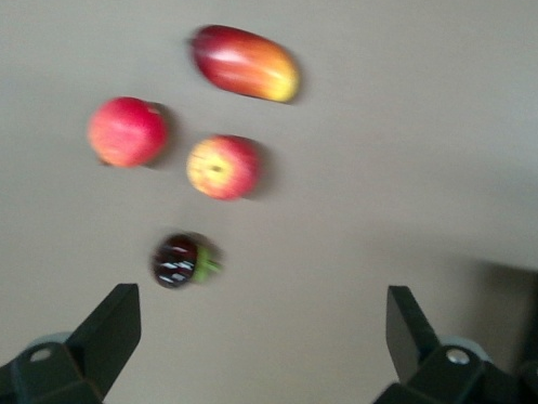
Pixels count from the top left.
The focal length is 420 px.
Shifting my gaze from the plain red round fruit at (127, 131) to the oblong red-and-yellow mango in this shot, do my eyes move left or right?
right
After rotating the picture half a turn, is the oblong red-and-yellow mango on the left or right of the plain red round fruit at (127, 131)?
left
